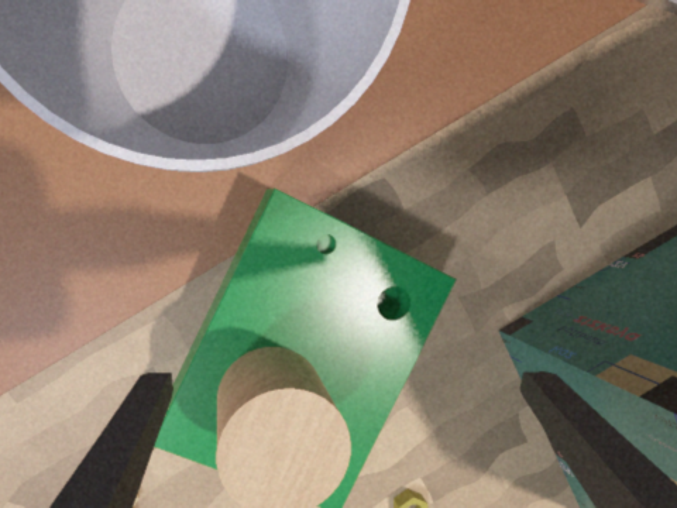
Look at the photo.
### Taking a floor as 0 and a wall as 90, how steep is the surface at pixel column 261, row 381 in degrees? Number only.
90

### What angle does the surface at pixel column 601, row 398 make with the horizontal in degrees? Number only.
90

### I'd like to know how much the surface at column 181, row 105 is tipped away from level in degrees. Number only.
0

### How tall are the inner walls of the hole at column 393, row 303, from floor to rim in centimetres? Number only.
1.3

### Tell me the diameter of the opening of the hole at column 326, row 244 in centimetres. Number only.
0.7

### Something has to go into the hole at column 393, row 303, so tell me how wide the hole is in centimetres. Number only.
1.2

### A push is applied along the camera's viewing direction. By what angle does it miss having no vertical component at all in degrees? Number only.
74

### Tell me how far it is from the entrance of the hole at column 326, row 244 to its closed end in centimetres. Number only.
0.4

